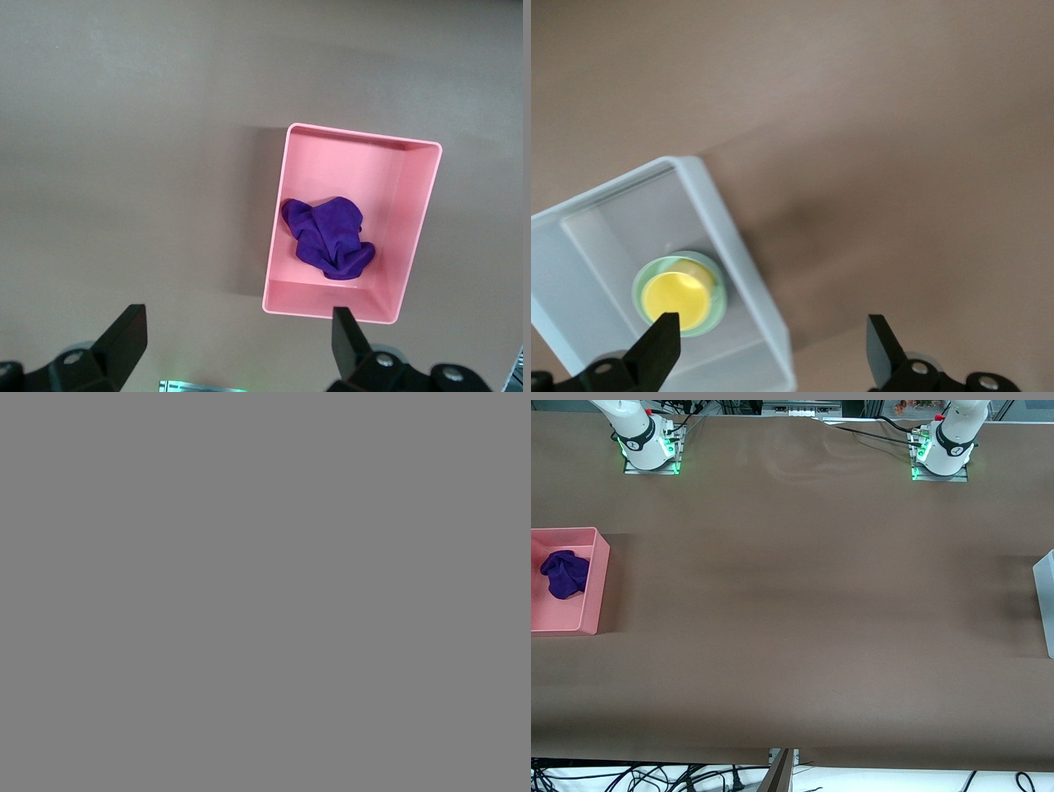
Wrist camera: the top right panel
Which way is the bowl at (720, 292) from the gripper, left or right?
[A] left
[B] right
Answer: A
Give the lateral move that would center the gripper on the cup at (676, 298).
[A] right: 13.1cm
[B] left: 13.1cm
Answer: B
Along the direction of approach, how far does the bowl at (720, 292) lie ahead of the tips?
[A] 38.1cm
[B] 24.8cm
Answer: B
So how far away from us is the cup at (676, 298) in this picture?
[A] 75.8cm
[B] 37.7cm
Answer: B
